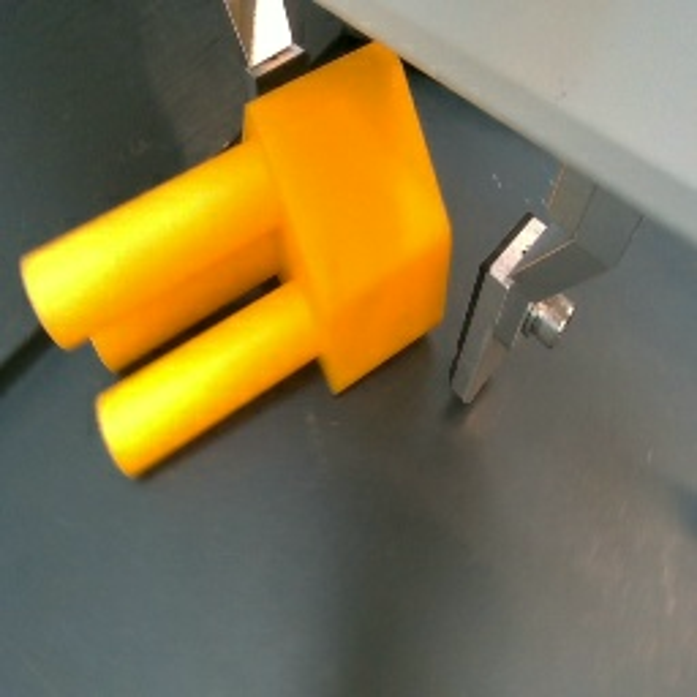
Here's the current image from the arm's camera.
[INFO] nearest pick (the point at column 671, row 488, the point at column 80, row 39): the point at column 671, row 488
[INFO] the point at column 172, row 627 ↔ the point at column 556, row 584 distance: 10 centimeters
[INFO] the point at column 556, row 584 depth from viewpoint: 11 centimeters
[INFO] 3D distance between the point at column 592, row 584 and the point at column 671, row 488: 4 centimeters
